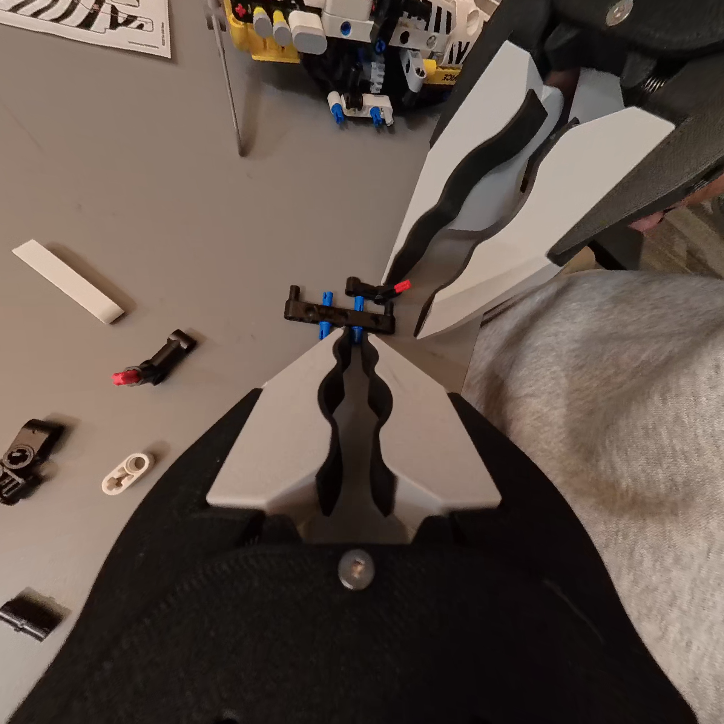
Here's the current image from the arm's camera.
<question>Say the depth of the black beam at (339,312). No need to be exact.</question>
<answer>Around 149 mm.</answer>
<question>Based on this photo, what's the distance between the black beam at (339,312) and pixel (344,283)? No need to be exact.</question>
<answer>Around 22 mm.</answer>
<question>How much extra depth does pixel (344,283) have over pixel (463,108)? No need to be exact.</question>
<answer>Around 41 mm.</answer>
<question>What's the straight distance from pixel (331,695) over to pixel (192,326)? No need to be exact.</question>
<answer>Around 129 mm.</answer>
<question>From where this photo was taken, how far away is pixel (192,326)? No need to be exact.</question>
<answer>Around 131 mm.</answer>
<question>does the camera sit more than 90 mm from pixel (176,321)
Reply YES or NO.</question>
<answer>YES.</answer>
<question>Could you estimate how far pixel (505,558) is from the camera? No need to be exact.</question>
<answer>Around 55 mm.</answer>
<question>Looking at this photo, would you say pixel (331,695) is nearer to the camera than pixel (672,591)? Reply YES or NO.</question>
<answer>YES.</answer>
